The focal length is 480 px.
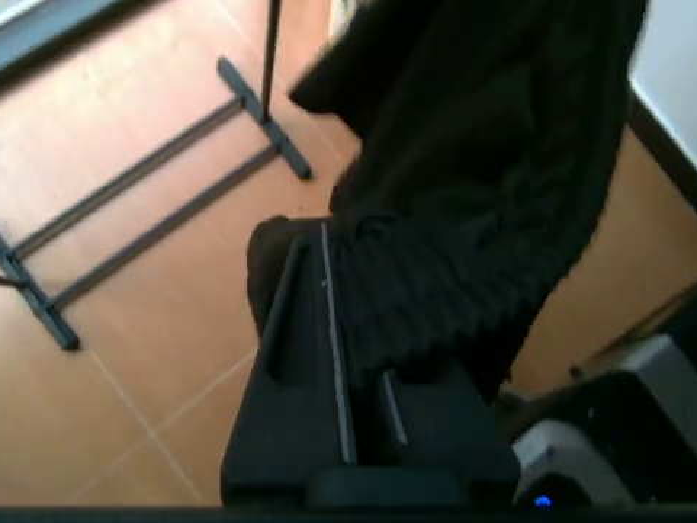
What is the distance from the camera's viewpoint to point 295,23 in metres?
1.37

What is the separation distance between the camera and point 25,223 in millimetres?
1119

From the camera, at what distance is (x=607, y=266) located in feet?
4.77

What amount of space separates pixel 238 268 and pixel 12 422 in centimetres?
64.8

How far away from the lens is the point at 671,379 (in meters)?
0.44

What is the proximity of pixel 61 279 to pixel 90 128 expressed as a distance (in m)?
0.40

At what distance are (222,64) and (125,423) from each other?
0.96m

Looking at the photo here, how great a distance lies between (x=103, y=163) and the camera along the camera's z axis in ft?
3.88

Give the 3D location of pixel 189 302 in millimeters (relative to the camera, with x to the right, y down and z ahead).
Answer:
(-403, 104, 1172)

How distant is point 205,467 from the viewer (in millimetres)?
1111

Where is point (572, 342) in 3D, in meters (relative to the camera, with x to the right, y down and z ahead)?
(0.624, 0.226, 1.388)

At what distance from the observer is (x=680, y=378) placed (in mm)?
445

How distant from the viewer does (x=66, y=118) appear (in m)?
1.19

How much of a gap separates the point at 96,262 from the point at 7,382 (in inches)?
13.80

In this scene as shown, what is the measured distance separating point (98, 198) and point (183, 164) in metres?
0.23

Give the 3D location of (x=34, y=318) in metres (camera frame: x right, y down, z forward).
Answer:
(-0.768, 0.141, 1.093)

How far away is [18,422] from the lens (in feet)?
3.46

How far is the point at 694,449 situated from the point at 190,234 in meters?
1.07
